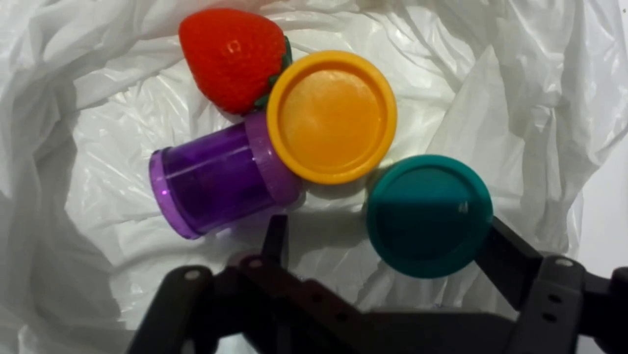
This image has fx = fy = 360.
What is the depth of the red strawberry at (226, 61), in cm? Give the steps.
Real size ≈ 4.6 cm
Edges: (192, 73), (288, 40)
Size in pixels = √((288 - 192)² + (73 - 40)²) = 102 px
Distance from the camera = focal length · real size / size in pixels = 360 · 4.6 / 102 = 16.2 cm
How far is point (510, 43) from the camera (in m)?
0.144
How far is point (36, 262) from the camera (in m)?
0.193
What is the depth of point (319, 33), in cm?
18.3
